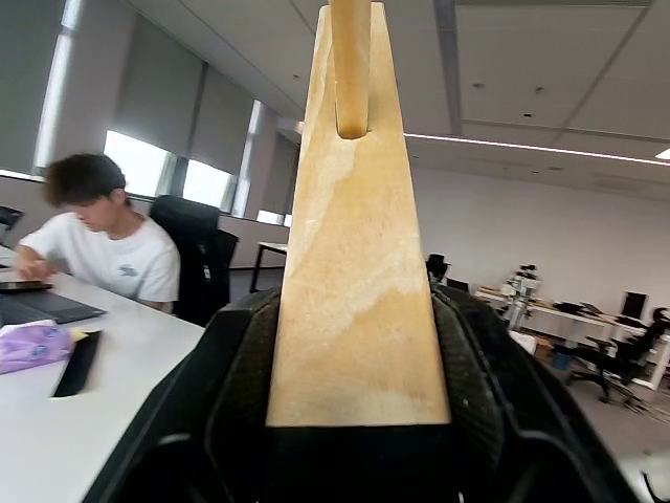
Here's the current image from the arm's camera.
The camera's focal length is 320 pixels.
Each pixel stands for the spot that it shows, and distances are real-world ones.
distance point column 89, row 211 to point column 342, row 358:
1.112 m
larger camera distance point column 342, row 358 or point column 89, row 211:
Point column 89, row 211
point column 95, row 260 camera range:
1.048 m
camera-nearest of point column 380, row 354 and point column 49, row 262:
Point column 380, row 354
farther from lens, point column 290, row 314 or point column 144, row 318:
Point column 144, row 318
